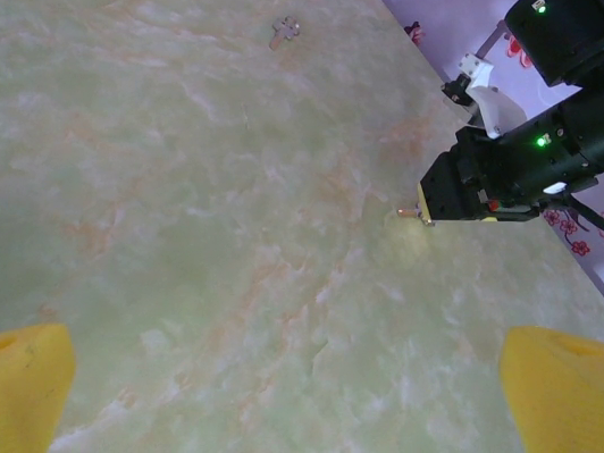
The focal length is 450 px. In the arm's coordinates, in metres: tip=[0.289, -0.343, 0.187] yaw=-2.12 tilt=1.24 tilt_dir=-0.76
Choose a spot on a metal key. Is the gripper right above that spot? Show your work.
Metal key: pixel (286, 27)
Spot straight below the gripper: (100, 430)
Offset right in the image ~ 0.087 m
Offset up in the image ~ 0.383 m
Image right, in the arm's axes = (cos(yaw), sin(yaw)) = (cos(-2.12), sin(-2.12)) = (-0.522, -0.853)
Image up, in the arm's axes = (-sin(yaw), cos(yaw)) = (0.853, -0.522)
Move = offset right * image right + offset up * image up = 0.087 * (-0.522, -0.853) + 0.383 * (0.853, -0.522) = (0.281, -0.274) m
New position = tip + move = (0.289, -0.343) + (0.281, -0.274) = (0.570, -0.617) m
Length of the move = sqrt(0.281**2 + (-0.274)**2) = 0.392 m
Lined up (within 0.02 m)? 0.392 >= 0.02, so no
